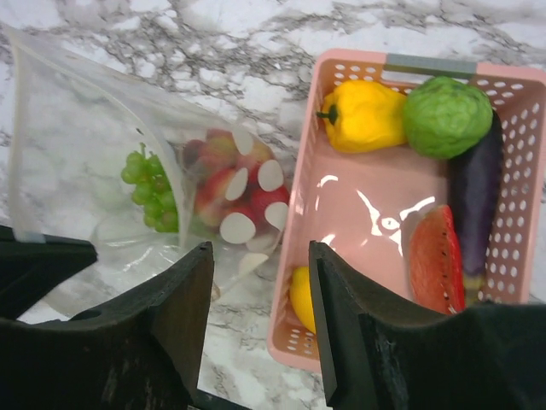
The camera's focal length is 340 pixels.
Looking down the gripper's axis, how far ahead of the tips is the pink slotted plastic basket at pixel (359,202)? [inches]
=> Roughly 6.6 inches
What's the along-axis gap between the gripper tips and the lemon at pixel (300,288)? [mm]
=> Roughly 69 millimeters
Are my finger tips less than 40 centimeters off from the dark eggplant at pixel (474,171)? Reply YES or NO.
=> YES
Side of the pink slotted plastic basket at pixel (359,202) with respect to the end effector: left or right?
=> Right
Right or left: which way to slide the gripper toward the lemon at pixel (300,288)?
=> Right
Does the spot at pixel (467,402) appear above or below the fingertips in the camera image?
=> Below
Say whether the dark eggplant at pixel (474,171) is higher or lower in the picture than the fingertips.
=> Higher
